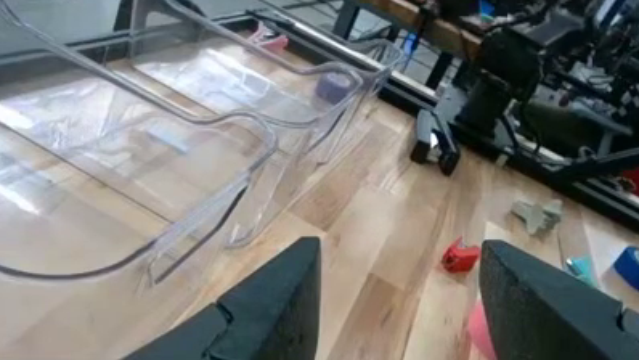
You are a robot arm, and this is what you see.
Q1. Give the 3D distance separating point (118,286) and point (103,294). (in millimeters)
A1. 11 millimeters

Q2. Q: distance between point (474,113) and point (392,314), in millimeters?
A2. 433 millimeters

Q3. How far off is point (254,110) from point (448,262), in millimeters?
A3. 262 millimeters

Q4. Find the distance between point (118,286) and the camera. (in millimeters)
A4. 302 millimeters

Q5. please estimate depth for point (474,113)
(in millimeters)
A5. 720 millimeters

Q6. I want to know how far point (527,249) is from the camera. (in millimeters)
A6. 530 millimeters

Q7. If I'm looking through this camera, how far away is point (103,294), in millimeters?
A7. 292 millimeters

